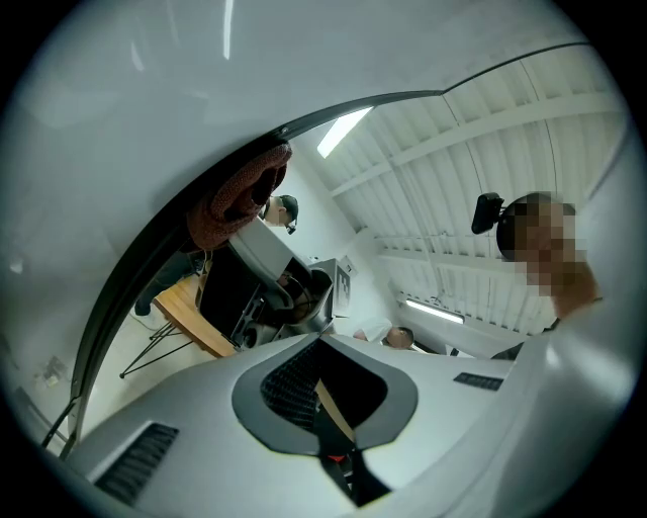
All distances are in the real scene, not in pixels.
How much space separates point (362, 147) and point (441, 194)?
113.2cm

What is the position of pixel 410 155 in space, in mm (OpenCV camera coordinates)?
(906, -989, 1239)

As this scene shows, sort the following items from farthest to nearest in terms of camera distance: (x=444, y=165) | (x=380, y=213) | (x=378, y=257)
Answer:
(x=378, y=257) > (x=380, y=213) > (x=444, y=165)

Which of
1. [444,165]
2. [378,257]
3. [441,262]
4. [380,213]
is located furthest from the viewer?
[378,257]

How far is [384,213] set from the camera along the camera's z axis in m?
2.308

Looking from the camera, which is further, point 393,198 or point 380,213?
point 380,213

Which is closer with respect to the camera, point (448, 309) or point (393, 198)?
point (393, 198)

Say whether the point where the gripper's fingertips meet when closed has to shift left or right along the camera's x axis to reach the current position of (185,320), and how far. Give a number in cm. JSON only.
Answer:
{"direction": "left", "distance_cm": 52.9}

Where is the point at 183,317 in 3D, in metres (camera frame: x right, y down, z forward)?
(-0.533, 0.246, 0.457)

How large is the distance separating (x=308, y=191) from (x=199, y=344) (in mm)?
2610

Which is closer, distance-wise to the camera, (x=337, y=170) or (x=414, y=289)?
(x=337, y=170)

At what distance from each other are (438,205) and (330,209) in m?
1.782

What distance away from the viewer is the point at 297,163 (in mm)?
2455

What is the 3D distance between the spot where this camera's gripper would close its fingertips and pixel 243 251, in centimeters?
8.8

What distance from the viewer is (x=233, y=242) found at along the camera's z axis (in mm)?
108

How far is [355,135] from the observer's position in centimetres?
164.5

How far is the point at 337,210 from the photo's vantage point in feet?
9.353

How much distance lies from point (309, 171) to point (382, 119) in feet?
5.125

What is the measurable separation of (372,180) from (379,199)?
32.1 cm

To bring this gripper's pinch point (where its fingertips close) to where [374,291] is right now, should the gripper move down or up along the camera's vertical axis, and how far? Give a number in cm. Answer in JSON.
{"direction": "down", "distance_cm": 76.4}

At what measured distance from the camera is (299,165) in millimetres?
2475

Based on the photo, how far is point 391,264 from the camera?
312.8cm

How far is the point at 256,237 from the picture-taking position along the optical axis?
119 mm

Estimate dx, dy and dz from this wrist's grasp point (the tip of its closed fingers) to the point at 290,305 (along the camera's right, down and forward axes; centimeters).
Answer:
(-3.6, -0.4, 3.3)

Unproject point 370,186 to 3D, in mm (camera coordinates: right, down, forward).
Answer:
(759, -1018, 2129)

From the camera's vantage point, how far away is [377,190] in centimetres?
208.5

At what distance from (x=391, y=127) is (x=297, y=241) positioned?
2084mm
